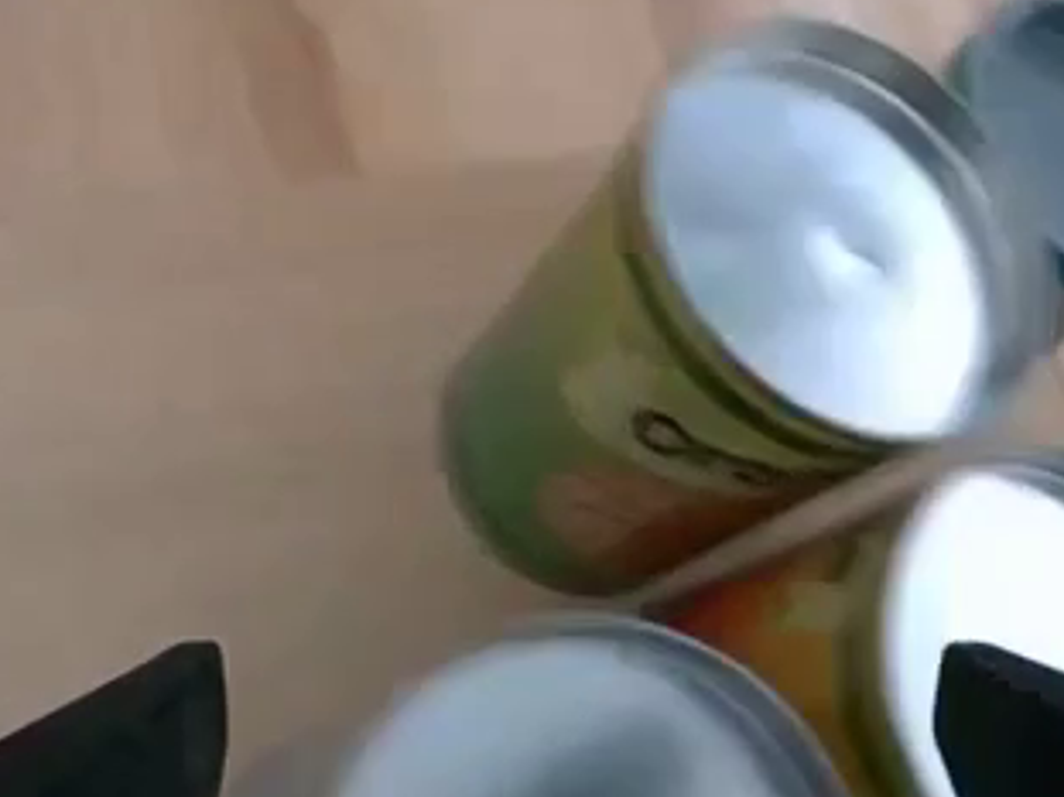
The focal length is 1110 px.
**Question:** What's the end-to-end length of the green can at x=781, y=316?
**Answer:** Approximately 11.3 cm

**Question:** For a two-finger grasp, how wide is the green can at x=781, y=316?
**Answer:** Approximately 5.9 cm

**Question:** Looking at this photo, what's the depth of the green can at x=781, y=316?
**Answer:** Approximately 15.0 cm

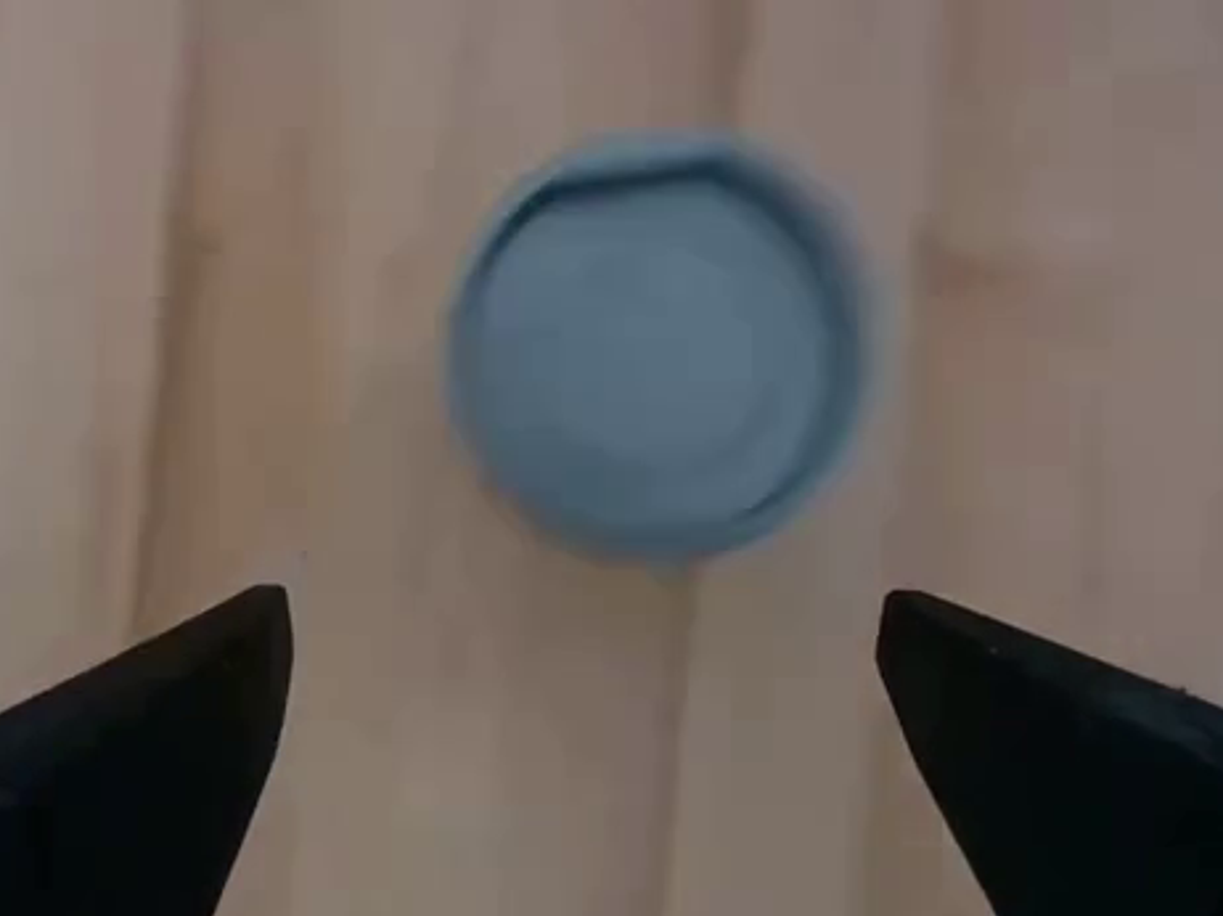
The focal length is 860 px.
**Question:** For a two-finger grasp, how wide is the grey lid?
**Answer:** Approximately 6.4 cm

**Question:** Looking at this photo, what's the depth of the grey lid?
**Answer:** Approximately 13.6 cm

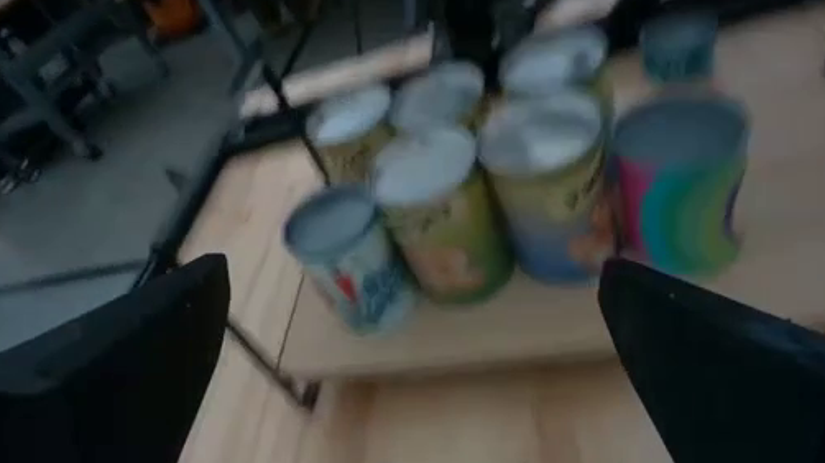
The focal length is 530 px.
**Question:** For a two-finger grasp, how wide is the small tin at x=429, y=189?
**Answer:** Approximately 6.0 cm

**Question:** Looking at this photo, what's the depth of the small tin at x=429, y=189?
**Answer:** Approximately 29.2 cm

